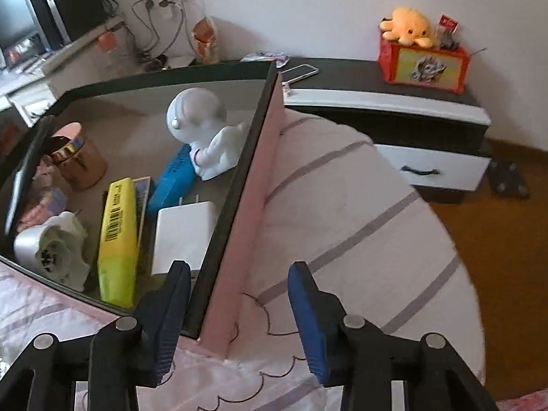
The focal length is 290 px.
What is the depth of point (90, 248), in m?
0.202
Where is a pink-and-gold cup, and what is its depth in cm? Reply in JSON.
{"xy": [76, 156], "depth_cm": 22.9}
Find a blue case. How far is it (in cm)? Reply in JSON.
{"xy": [174, 177], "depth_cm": 21.4}
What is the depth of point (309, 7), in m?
0.886
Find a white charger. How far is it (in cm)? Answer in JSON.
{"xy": [181, 237], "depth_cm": 16.9}
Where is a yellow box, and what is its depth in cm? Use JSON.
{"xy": [118, 237], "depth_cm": 16.7}
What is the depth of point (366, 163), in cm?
20.9
